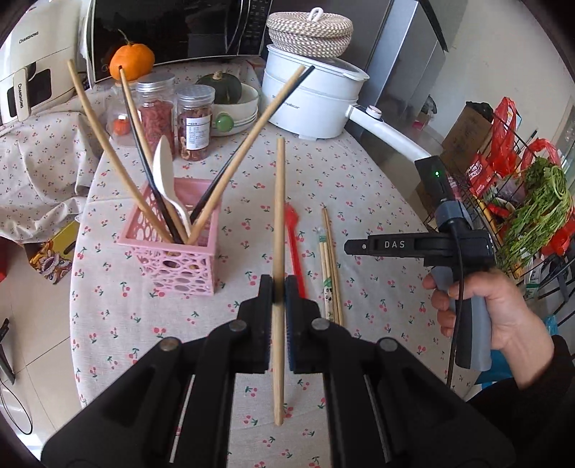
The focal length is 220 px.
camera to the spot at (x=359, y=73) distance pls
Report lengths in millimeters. Around 351mm.
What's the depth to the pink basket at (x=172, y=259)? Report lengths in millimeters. Around 159mm.
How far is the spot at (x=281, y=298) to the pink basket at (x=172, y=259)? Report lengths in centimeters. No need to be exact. Around 9cm.
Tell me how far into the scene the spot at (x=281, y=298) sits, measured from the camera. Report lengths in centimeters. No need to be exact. Around 12cm.
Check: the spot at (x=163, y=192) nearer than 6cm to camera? No.
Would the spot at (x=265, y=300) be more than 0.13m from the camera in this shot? No.
